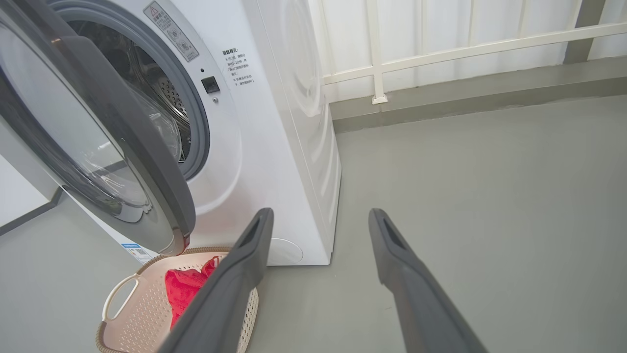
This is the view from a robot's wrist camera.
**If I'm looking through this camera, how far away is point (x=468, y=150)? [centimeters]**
78.5 cm.

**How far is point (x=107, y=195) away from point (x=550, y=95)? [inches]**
55.3 in.

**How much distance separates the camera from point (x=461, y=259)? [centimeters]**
49.5 cm.

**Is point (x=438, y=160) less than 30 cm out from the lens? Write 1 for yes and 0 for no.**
0

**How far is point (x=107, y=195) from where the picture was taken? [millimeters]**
466 mm.

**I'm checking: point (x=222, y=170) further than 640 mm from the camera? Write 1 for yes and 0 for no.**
0

